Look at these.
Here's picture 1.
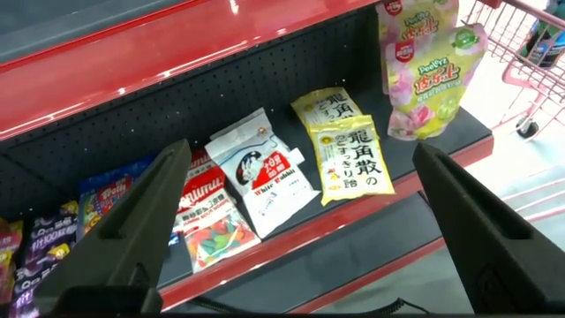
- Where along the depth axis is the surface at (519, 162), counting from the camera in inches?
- About 43.1 inches.
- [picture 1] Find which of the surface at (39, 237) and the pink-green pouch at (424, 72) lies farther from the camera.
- The more distant is the surface at (39, 237).
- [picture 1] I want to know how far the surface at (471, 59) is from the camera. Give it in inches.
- 19.5 inches from the camera.
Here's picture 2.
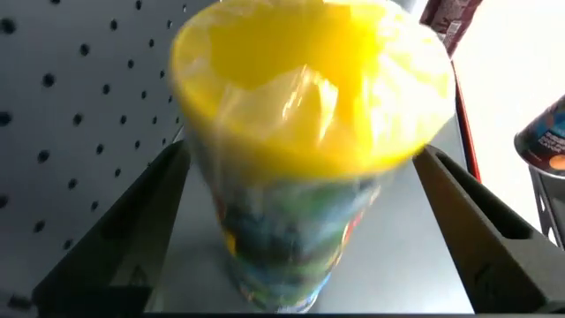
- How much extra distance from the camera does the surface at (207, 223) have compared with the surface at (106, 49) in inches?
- Roughly 3.5 inches.
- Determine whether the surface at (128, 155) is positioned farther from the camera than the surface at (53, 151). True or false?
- True.
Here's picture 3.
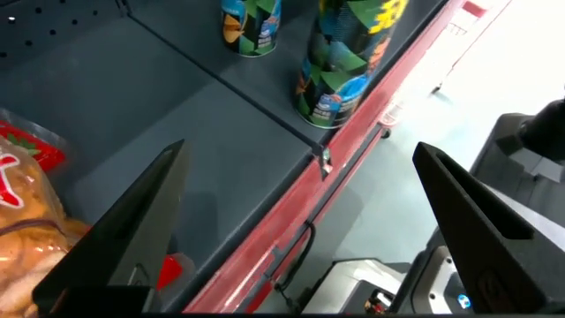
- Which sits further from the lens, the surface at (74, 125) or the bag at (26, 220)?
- The surface at (74, 125).
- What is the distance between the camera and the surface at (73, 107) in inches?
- The depth is 10.9 inches.
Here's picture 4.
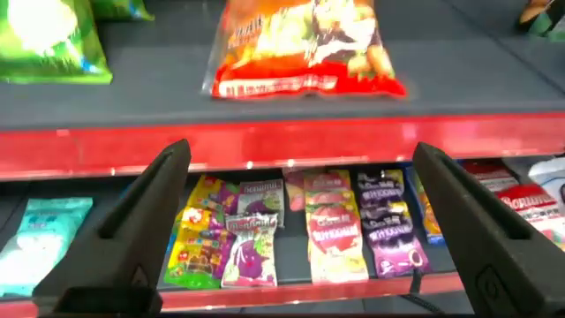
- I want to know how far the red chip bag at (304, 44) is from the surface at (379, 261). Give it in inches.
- Best guess: 18.6 inches.
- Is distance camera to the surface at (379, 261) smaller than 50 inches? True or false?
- True.
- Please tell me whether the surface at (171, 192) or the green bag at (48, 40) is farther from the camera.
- It's the green bag at (48, 40).
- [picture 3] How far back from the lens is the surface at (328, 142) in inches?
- The depth is 11.9 inches.
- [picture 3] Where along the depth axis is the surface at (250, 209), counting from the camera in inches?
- 9.9 inches, roughly.
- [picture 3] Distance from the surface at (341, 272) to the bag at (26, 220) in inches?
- Around 35.9 inches.
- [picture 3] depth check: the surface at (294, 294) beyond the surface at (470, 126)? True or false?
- False.
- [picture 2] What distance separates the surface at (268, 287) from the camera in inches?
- I'd say 5.9 inches.
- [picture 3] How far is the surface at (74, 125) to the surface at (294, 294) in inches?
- It's about 38.5 inches.
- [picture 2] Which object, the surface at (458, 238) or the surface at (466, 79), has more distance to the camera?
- The surface at (466, 79) is farther.
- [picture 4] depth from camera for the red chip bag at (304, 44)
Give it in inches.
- I'd estimate 9.7 inches.
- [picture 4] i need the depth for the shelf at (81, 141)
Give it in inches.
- It's 9.5 inches away.
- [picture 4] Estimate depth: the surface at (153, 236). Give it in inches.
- Depth: 3.5 inches.
